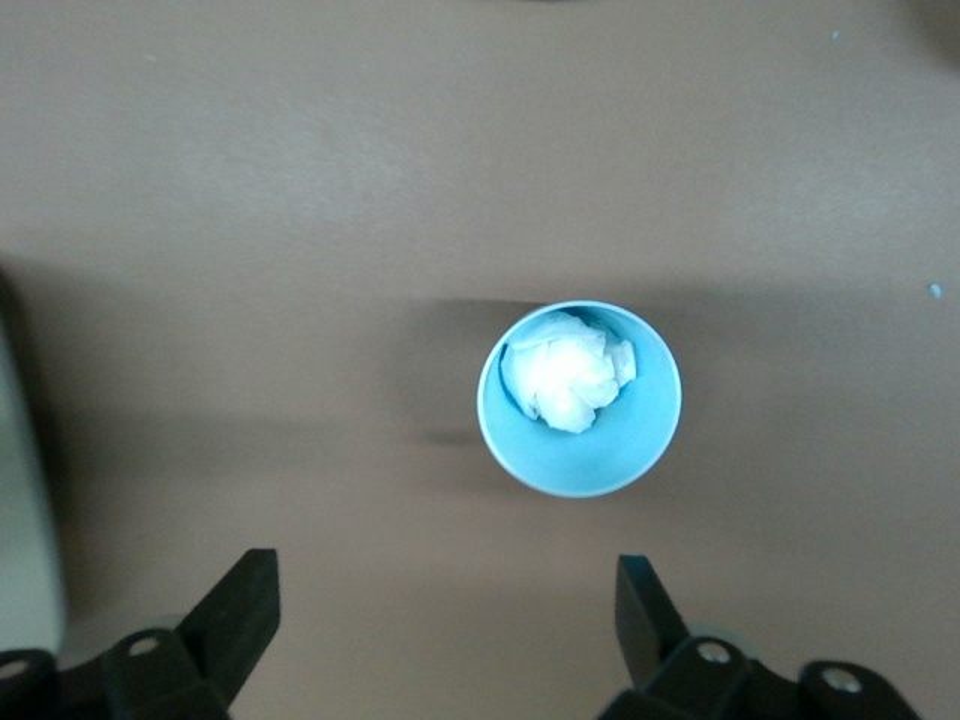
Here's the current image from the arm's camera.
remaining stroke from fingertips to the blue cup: 3.6 inches.
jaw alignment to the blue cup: Right: 2.2 inches, then up: 0.5 inches.
